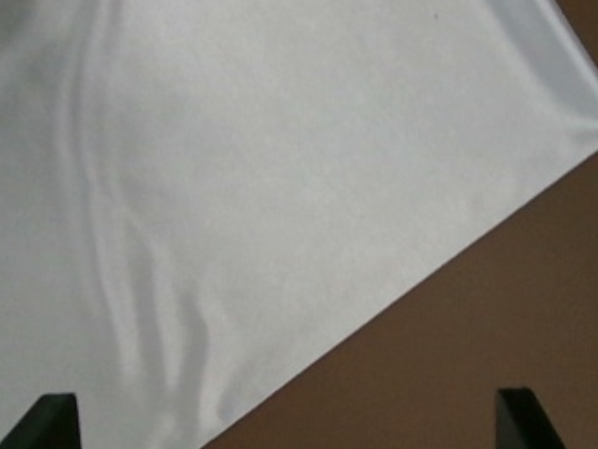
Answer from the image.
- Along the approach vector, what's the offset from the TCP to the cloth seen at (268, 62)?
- Approx. 12.8 in.
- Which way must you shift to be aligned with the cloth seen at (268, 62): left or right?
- For the cloth seen at (268, 62), it's left.
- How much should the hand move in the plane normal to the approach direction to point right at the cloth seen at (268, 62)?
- The gripper should go 1.2 in to the left and 3.0 in up.
